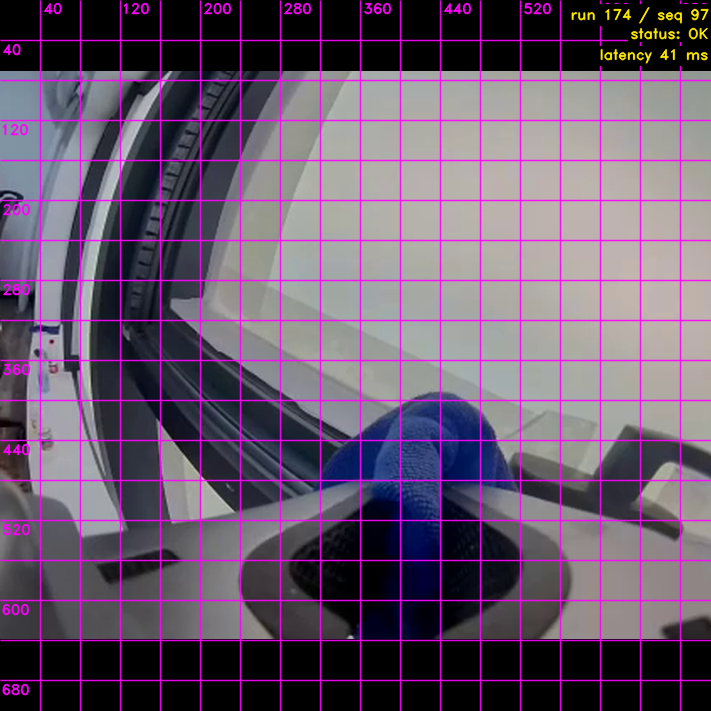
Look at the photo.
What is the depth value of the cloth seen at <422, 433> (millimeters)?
93
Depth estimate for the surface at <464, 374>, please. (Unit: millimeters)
148
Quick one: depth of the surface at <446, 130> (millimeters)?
143
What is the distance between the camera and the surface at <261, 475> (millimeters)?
126
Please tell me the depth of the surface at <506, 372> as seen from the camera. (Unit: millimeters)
134
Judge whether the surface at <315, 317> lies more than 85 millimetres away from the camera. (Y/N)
Y.
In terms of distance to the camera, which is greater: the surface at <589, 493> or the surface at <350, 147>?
surface at <350, 147>
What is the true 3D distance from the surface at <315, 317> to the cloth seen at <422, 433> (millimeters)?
142
